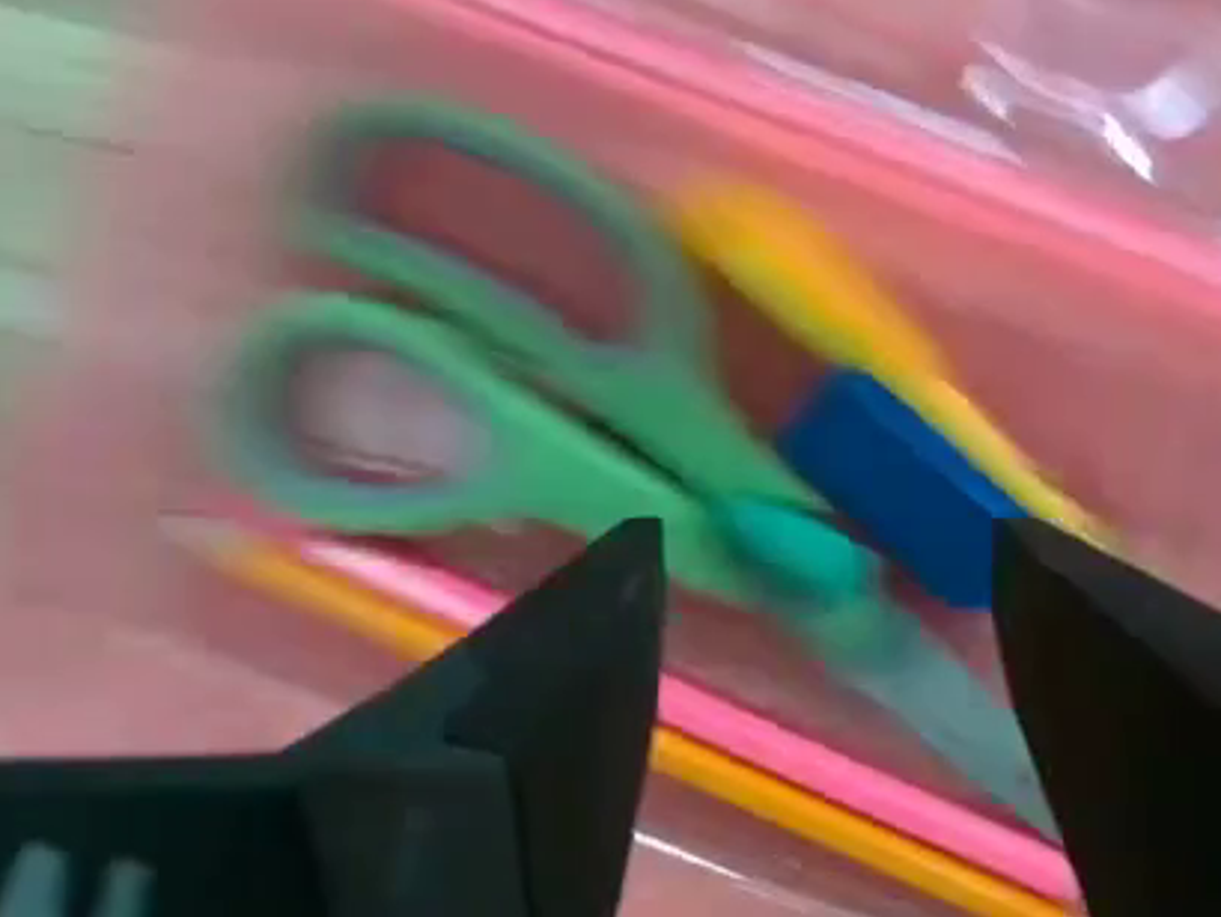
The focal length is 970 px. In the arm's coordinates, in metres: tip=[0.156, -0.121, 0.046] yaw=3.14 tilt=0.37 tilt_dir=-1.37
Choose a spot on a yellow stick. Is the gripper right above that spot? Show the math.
Yellow stick: at (802, 284)
Going straight down, the gripper lands at: (838, 503)
Offset right in the image ≈ -0.006 m
Offset up in the image ≈ 0.036 m
Image right, in the arm's axes = (cos(yaw), sin(yaw)) = (cos(3.14), sin(3.14)) = (-1.000, 0.002)
Image up, in the arm's axes = (-sin(yaw), cos(yaw)) = (-0.002, -1.000)
Move = offset right × image right + offset up × image up = -0.006 × (-1.000, 0.002) + 0.036 × (-0.002, -1.000) = (0.006, -0.036) m
Target = tip + move = (0.156, -0.121) + (0.006, -0.036) = (0.162, -0.157) m
Distance to move = √(0.006² + (-0.036)²) = 0.036 m
Lined up (within 0.02 m)? 0.036 ≥ 0.02, so no
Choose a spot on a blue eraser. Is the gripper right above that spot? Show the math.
Blue eraser: at (903, 483)
Going straight down, the gripper lands at: (838, 503)
Offset right in the image ≈ 0.010 m
Offset up in the image ≈ 0.003 m
Image right, in the arm's axes = (cos(yaw), sin(yaw)) = (cos(3.14), sin(3.14)) = (-1.000, 0.002)
Image up, in the arm's axes = (-sin(yaw), cos(yaw)) = (-0.002, -1.000)
Move = offset right × image right + offset up × image up = 0.010 × (-1.000, 0.002) + 0.003 × (-0.002, -1.000) = (-0.010, -0.003) m
Target = tip + move = (0.156, -0.121) + (-0.010, -0.003) = (0.146, -0.124) m
Distance to move = √((-0.010)² + (-0.003)²) = 0.010 m
Lined up (within 0.02 m)? 0.010 < 0.02, so yes
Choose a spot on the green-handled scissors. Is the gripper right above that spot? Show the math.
Green-handled scissors: at (477, 418)
Going straight down, the gripper lands at: (838, 503)
Offset right in the image ≈ -0.062 m
Offset up in the image ≈ 0.014 m
Image right, in the arm's axes = (cos(yaw), sin(yaw)) = (cos(3.14), sin(3.14)) = (-1.000, 0.002)
Image up, in the arm's axes = (-sin(yaw), cos(yaw)) = (-0.002, -1.000)
Move = offset right × image right + offset up × image up = -0.062 × (-1.000, 0.002) + 0.014 × (-0.002, -1.000) = (0.062, -0.014) m
Target = tip + move = (0.156, -0.121) + (0.062, -0.014) = (0.218, -0.135) m
Distance to move = √(0.062² + (-0.014)²) = 0.064 m
Lined up (within 0.02 m)? 0.064 ≥ 0.02, so no
